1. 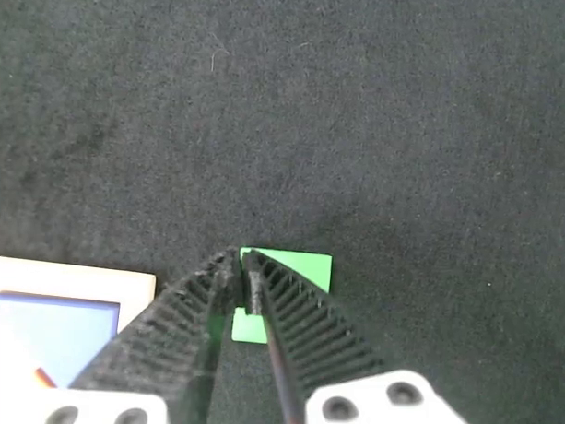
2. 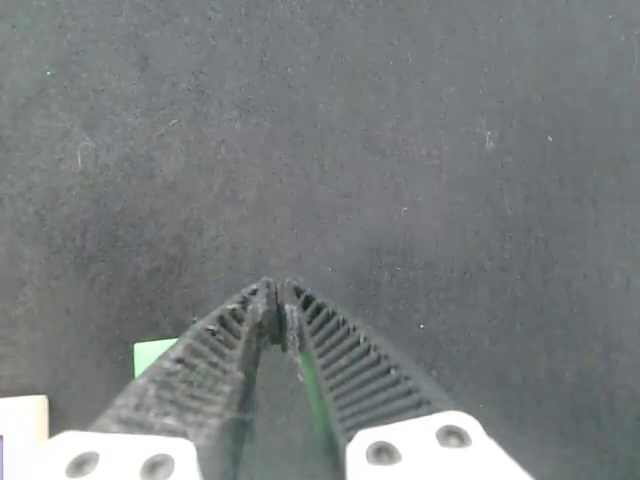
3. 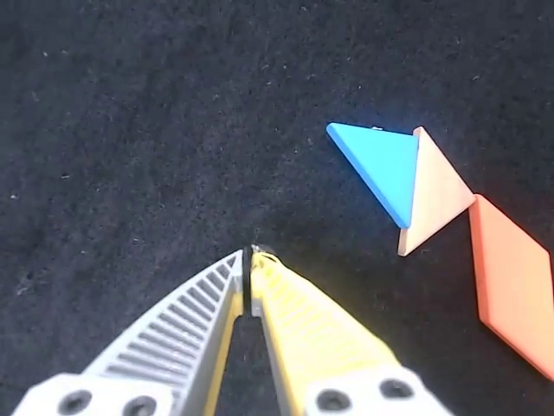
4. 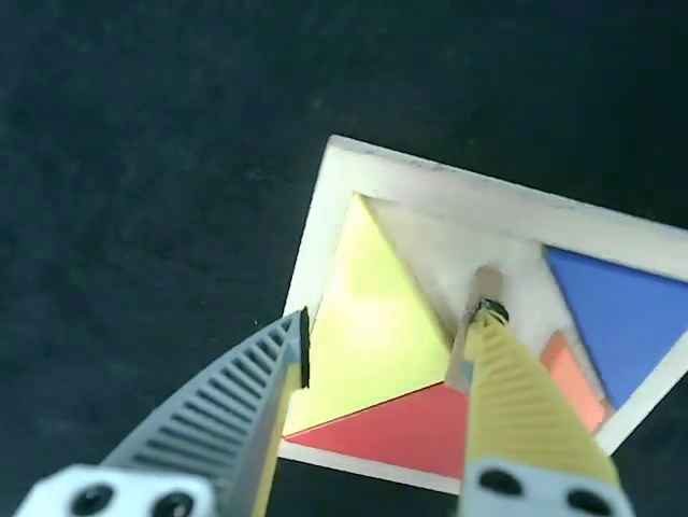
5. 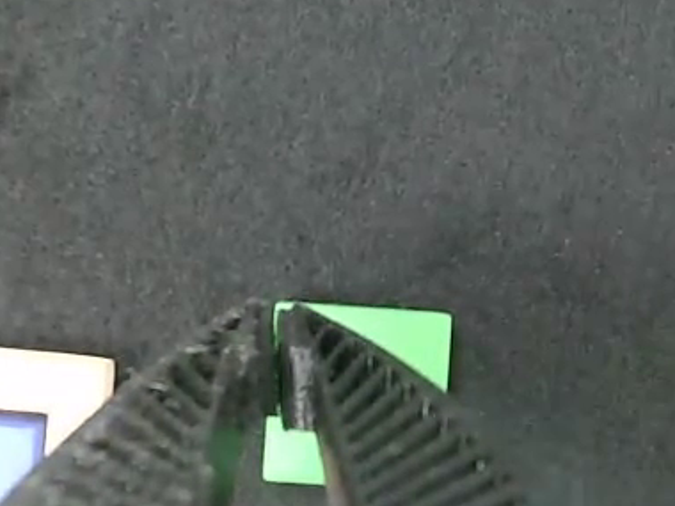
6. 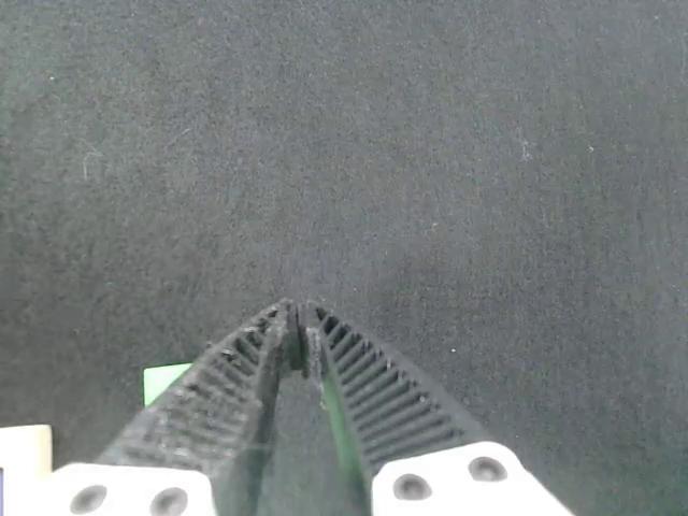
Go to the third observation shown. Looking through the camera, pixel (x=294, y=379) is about 3.1 in away.
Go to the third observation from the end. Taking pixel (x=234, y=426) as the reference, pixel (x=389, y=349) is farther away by 2.4 in.
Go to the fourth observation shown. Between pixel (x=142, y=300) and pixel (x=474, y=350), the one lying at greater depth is pixel (x=142, y=300).
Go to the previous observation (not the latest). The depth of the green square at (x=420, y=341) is 6.6 in.
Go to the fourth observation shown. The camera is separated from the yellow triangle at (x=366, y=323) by 5.7 in.
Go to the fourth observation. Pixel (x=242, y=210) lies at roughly 5.3 in from the camera.
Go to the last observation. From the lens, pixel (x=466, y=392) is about 6.9 in away.
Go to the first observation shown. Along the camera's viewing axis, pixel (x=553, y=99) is 7.2 in out.
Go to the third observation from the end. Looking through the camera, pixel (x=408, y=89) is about 4.4 in away.
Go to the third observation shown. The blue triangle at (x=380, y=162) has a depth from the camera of 5.8 in.
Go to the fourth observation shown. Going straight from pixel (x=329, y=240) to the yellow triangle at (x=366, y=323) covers 1.2 in.
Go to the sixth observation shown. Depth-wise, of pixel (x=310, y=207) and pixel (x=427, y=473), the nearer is pixel (x=427, y=473).
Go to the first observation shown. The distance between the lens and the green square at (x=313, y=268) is 6.6 in.
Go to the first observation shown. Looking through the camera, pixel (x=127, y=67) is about 6.4 in away.
